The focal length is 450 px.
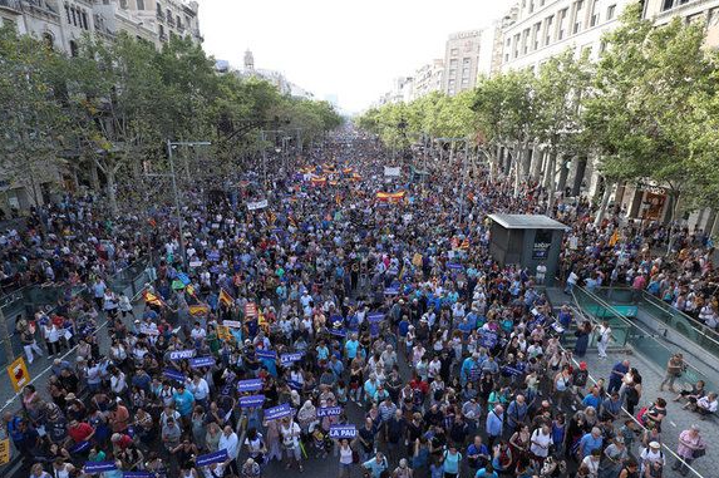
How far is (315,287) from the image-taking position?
1686 centimetres

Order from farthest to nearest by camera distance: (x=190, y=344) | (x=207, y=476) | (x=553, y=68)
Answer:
(x=553, y=68), (x=190, y=344), (x=207, y=476)

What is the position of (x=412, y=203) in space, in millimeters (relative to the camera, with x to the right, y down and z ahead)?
(3920, -2595, 33863)

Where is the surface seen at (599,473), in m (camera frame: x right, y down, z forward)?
(4.84, 4.75, 9.13)

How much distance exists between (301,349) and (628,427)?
7946 mm

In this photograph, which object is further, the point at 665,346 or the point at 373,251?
the point at 373,251

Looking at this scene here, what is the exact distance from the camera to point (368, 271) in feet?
66.8

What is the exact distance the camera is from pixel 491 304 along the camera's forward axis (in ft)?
55.6

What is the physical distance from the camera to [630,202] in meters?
36.6

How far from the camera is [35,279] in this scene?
714 inches

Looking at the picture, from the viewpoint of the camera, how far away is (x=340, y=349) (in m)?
13.3

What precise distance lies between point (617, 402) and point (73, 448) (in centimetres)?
1210

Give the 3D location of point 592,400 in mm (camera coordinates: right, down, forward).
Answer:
(5440, 3778, 10556)

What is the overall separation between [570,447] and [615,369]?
11.6ft

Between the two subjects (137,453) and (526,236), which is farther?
(526,236)

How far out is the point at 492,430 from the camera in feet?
32.6

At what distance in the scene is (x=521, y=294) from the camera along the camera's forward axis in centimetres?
1751

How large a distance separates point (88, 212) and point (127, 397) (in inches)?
862

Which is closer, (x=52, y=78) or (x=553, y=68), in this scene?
(x=52, y=78)

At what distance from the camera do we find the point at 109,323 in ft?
51.8

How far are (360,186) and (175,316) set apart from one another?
27984 mm

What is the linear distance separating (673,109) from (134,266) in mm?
26023

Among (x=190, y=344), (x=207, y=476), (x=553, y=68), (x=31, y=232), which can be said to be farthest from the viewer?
(x=553, y=68)
